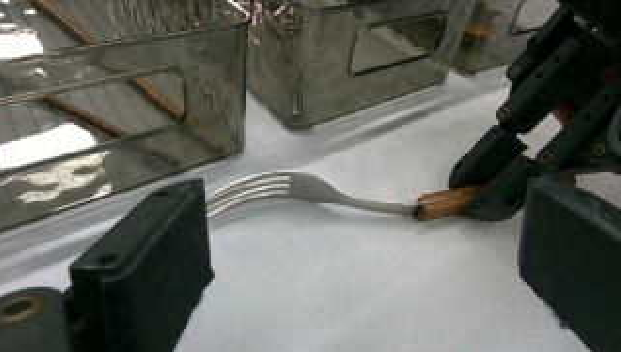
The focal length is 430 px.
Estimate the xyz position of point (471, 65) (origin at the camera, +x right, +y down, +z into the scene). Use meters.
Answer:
(0.131, -0.090, 0.336)

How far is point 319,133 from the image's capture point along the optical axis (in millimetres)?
262

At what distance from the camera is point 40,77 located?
0.153 meters

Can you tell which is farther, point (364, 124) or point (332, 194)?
point (364, 124)

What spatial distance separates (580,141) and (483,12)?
0.571 feet

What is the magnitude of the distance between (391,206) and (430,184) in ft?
0.123

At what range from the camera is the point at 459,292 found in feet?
0.608

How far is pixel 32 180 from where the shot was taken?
0.578 ft

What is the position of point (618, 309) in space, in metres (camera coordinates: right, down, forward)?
(0.049, 0.021, 0.064)

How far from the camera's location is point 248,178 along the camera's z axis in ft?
0.720

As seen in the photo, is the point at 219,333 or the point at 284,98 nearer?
the point at 219,333

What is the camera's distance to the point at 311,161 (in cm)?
24.2

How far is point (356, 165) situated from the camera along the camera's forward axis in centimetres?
24.3

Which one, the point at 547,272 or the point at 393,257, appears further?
the point at 393,257

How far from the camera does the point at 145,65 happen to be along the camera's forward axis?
17.3 centimetres

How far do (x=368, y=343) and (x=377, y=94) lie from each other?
0.169 meters

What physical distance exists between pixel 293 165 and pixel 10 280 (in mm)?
135

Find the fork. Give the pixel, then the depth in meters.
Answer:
[309,194], 0.217 meters
